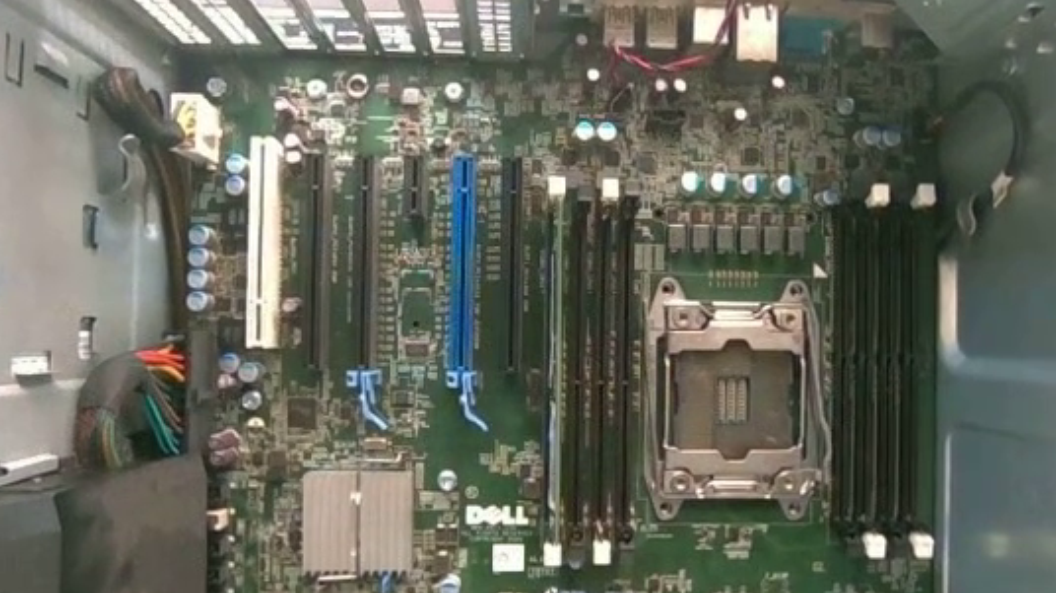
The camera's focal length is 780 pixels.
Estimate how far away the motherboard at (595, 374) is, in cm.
33.8
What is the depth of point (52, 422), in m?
0.25
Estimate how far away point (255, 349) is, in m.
0.33
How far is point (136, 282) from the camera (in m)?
0.30
